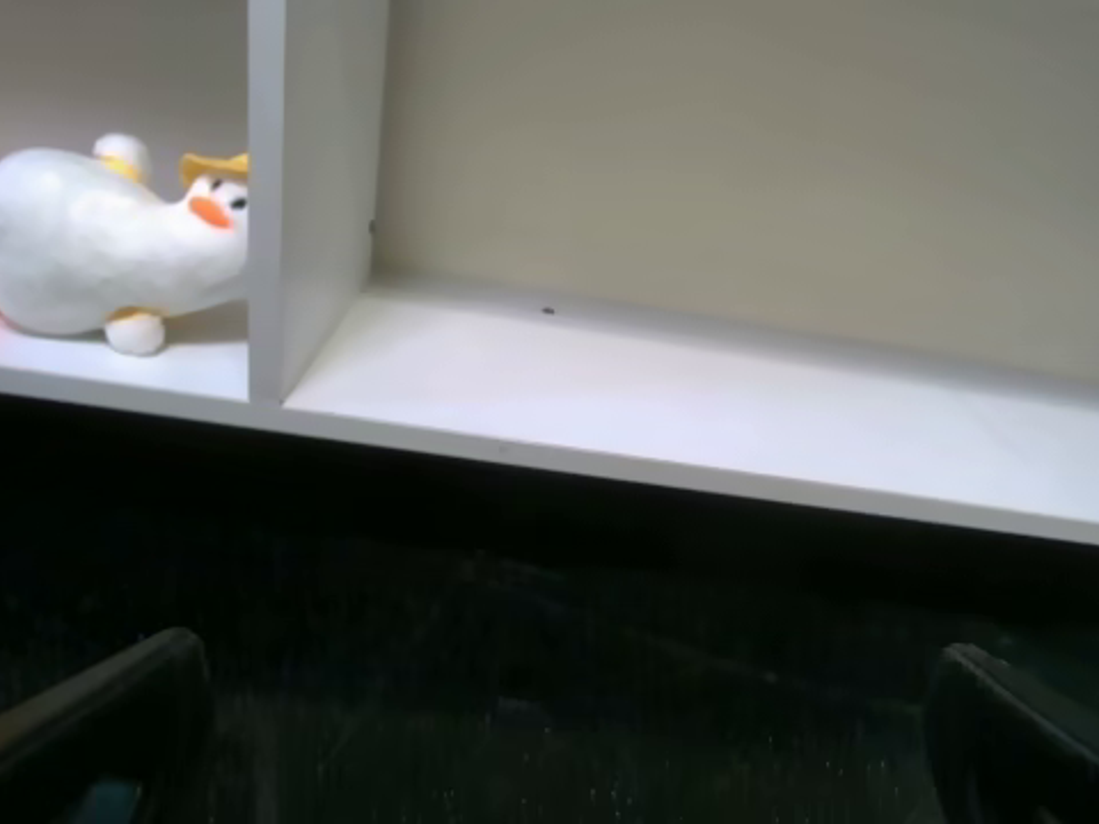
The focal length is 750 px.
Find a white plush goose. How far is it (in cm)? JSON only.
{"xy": [113, 230], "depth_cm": 30.5}
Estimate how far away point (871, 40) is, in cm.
43.2
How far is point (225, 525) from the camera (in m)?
0.37
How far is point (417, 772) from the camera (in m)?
0.27
